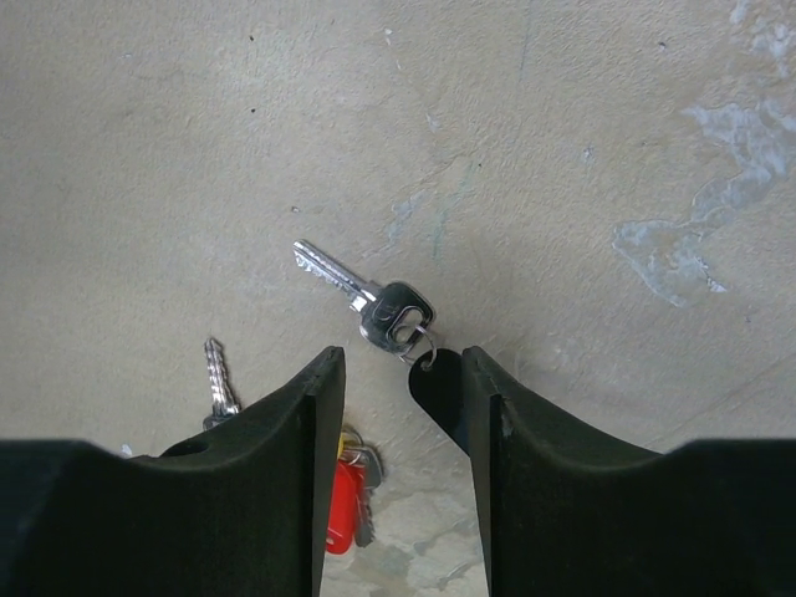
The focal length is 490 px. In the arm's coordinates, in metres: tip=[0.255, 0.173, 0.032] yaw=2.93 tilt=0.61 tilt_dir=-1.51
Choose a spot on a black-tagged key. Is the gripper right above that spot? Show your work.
Black-tagged key: at (435, 388)
Where the gripper would land: (414, 332)
Offset right in the picture ~ 0.009 m
Offset up in the picture ~ -0.019 m
Picture right, in the arm's axes = (cos(yaw), sin(yaw)) = (cos(2.93), sin(2.93)) = (-0.978, 0.210)
Picture up, in the arm's axes = (-sin(yaw), cos(yaw)) = (-0.210, -0.978)
Move = offset right * picture right + offset up * picture up = 0.009 * (-0.978, 0.210) + (-0.019) * (-0.210, -0.978) = (-0.005, 0.020) m
Target = tip + move = (0.255, 0.173) + (-0.005, 0.020) = (0.250, 0.193) m
Length of the move = sqrt((-0.005)**2 + 0.020**2) = 0.021 m
Lined up (within 0.02 m)? 0.021 >= 0.02, so no
